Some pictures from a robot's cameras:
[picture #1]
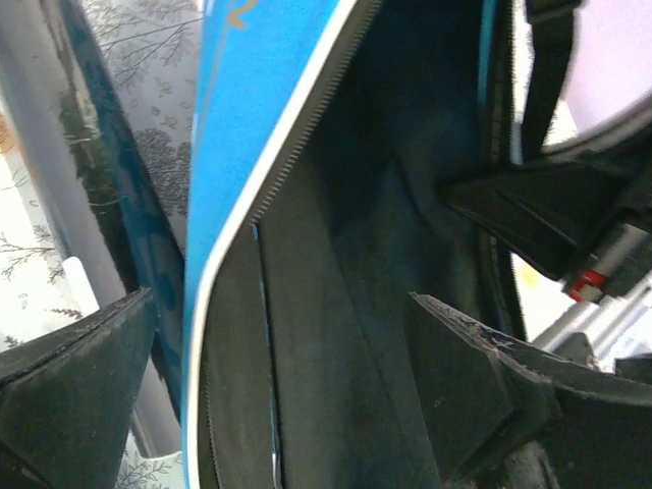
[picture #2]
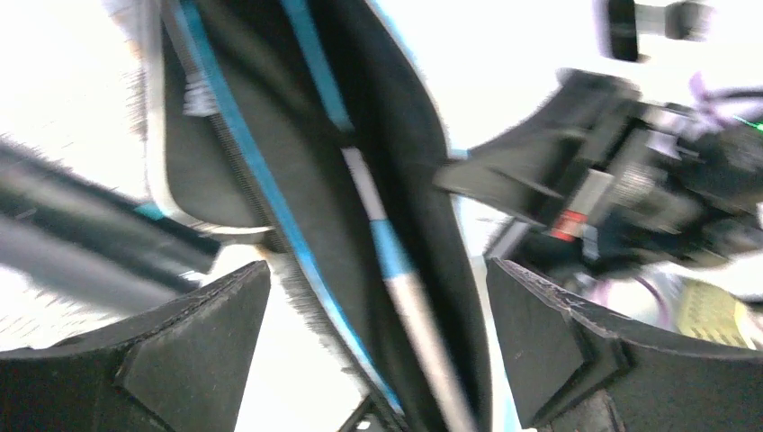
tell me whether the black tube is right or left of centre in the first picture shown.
Left
